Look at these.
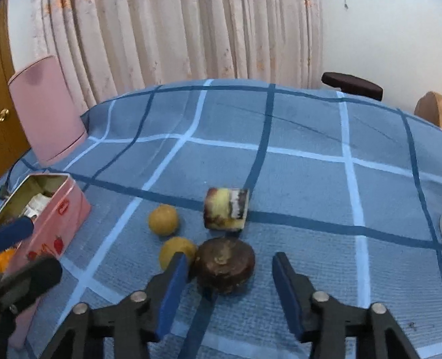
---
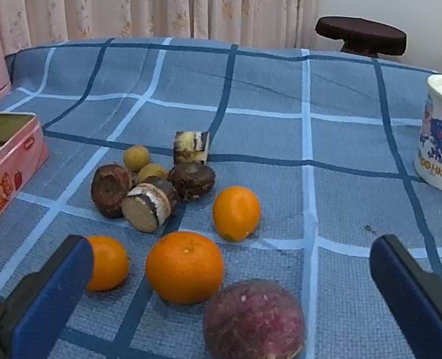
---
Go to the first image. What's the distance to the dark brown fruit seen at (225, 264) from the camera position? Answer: approx. 4.4 inches
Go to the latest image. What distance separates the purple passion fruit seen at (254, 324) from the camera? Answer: approx. 5.6 inches
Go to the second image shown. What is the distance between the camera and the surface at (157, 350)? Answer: approx. 6.7 inches
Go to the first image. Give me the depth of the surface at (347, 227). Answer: approx. 5.5 inches
